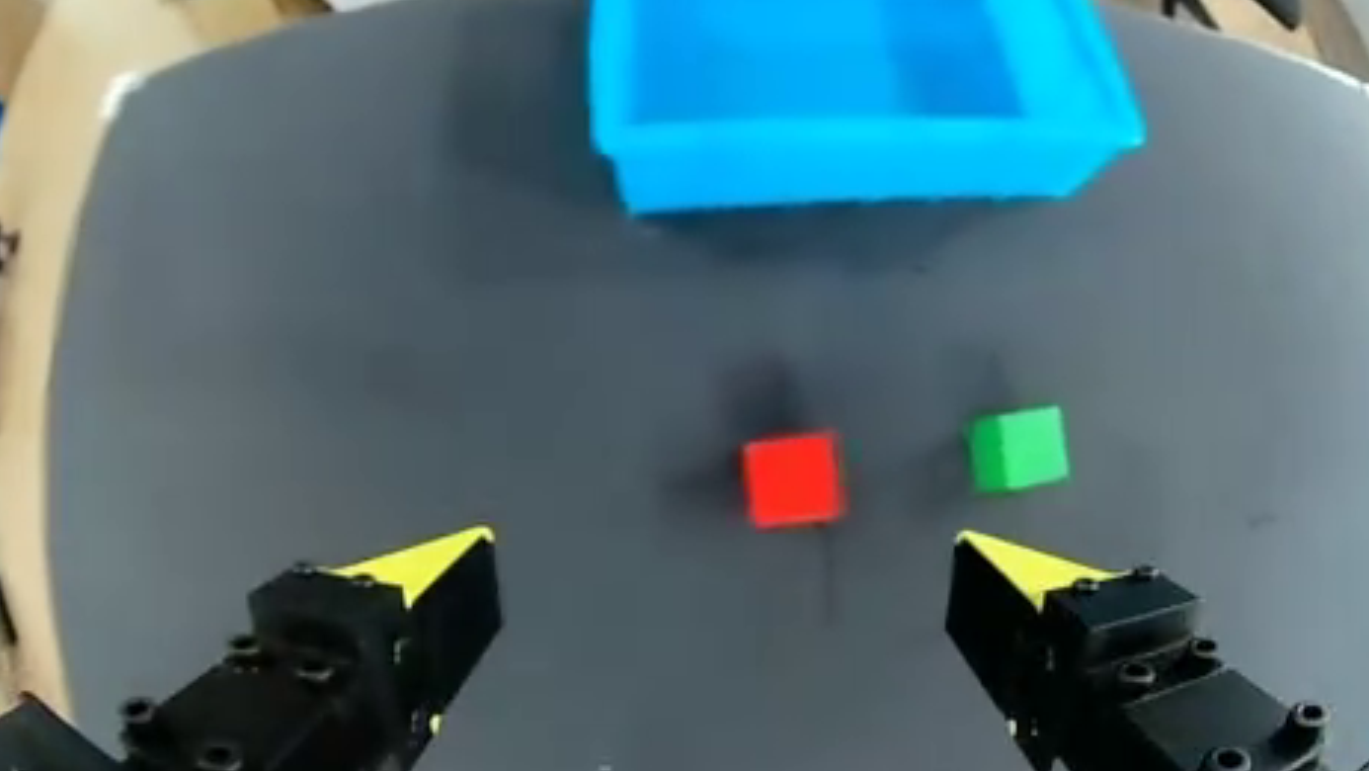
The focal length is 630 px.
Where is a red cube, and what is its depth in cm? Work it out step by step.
Position in the image: (792, 472)
Edges: (785, 434), (798, 525)
Apparent size = sqrt((798 - 785)^2 + (525 - 434)^2) = 92 px
Actual size ≈ 3.4 cm
Depth = focal length * actual size / apparent size = 630 * 3.4 / 92 = 23.3 cm
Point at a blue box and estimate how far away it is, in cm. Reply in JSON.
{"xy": [854, 75], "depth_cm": 29.8}
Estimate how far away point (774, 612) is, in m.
0.230
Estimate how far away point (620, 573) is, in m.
0.231
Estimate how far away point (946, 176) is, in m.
0.257
